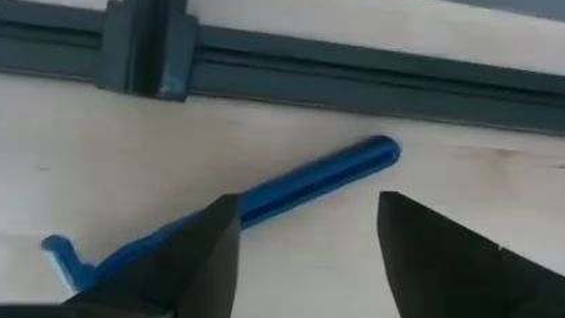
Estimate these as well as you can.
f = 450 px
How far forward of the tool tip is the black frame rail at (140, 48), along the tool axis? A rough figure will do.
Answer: 3cm or so.
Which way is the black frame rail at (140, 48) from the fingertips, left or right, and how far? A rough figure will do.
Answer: 5cm left.
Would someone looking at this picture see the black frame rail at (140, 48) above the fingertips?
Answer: Yes.
